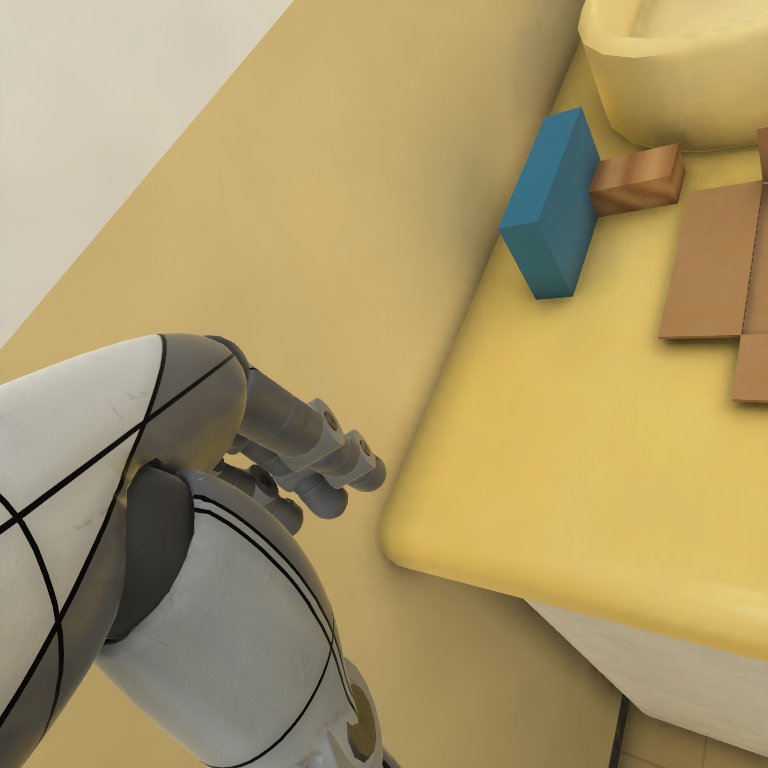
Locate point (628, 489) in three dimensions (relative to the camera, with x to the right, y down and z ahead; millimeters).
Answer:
(184, 79, 447)

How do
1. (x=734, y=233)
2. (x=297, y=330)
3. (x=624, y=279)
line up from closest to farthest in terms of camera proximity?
(x=297, y=330) → (x=734, y=233) → (x=624, y=279)

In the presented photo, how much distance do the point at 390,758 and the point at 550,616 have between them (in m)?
0.678

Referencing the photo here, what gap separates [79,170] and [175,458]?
0.322m

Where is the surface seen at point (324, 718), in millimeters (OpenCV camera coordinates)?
(-9, 53, 95)

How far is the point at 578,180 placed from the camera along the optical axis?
0.605m

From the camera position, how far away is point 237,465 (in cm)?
43.3

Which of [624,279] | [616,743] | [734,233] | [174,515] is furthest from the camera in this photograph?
[616,743]

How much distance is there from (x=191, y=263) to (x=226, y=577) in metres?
0.355

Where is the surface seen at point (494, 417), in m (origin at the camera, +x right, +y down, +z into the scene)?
(0.104, 0.031, 0.558)

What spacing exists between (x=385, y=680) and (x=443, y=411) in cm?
26.2

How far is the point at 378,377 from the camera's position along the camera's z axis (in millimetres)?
553

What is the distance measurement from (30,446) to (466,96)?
69.3 centimetres

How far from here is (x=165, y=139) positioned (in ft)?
1.271

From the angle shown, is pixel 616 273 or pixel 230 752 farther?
pixel 616 273

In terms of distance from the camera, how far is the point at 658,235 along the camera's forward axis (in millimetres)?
585

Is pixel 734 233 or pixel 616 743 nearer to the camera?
pixel 734 233

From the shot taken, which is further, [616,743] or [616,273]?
[616,743]

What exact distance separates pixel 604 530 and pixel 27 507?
436 millimetres

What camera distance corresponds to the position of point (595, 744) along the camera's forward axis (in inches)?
38.65

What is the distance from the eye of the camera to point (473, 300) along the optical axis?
0.677 metres

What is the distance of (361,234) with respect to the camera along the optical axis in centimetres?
53.3

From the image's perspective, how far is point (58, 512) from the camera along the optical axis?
0.216 ft
